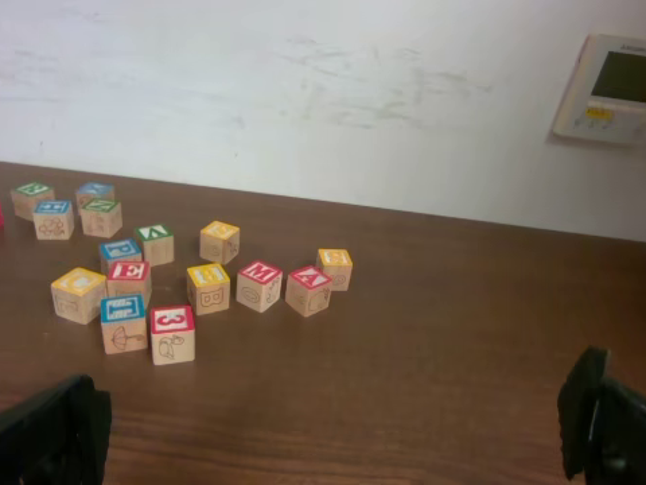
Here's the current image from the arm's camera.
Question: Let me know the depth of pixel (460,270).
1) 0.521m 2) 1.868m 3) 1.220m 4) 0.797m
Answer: 1

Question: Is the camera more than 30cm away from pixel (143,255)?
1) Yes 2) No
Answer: 1

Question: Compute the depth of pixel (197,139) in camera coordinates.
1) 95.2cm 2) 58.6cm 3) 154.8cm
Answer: 2

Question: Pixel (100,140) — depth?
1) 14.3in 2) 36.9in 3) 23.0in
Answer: 3

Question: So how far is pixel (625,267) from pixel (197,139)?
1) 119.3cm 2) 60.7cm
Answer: 2

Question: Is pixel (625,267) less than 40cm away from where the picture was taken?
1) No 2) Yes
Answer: 1

